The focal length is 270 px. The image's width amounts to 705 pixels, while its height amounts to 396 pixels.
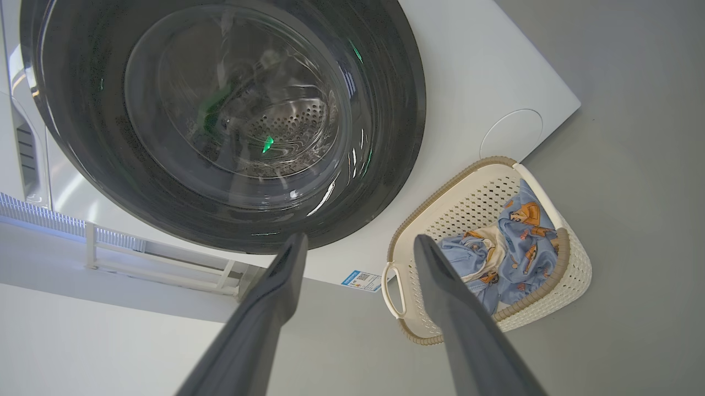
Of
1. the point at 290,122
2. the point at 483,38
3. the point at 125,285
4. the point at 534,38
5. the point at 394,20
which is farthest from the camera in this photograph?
the point at 125,285

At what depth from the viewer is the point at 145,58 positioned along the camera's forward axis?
0.331 metres

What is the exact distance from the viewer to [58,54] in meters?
0.277

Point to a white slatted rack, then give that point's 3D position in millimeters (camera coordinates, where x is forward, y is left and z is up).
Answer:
(164, 264), at (1885, 1306, -469)

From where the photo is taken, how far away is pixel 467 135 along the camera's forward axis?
0.450 m

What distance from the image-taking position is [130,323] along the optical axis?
1506 mm

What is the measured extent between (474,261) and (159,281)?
2142 mm

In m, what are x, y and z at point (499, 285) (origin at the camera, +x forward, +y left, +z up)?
(0.433, -0.230, -0.141)

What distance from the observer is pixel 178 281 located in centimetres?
189.1

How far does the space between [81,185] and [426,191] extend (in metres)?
0.577

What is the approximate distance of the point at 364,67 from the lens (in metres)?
0.329

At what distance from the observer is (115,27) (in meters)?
0.288

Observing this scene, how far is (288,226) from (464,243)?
308 millimetres

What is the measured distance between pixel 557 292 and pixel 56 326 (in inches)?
83.03

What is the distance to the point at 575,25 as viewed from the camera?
530 millimetres

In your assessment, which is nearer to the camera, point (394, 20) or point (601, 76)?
point (394, 20)

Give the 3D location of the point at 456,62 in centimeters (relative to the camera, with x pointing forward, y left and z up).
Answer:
(37.8, -14.2, 18.6)

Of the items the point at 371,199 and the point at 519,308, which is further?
the point at 371,199
